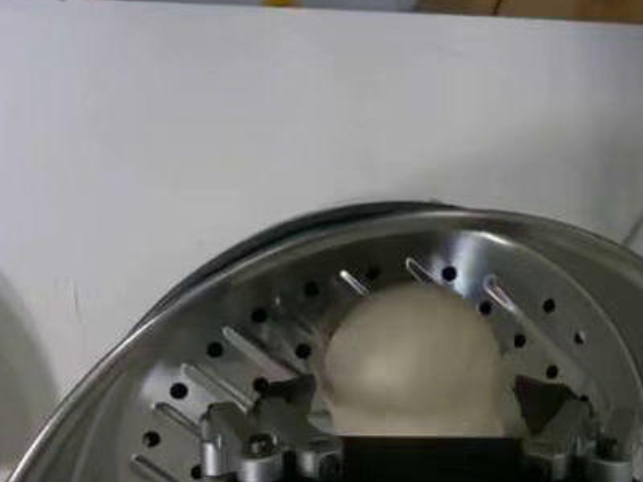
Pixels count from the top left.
How much farther from the viewer is the spot at (82, 217) than the spot at (421, 392)? Round it.
Answer:
14 cm
Estimate the distance that separates the baozi at pixel (410, 359) and the spot at (235, 301). Round it.
Answer:
8 cm
So how far is the spot at (458, 81) from the spot at (177, 190)? Round it.
Answer:
21 cm
Does the gap between the lens and the baozi at pixel (410, 359) exceed 30 cm?
Answer:
Nope
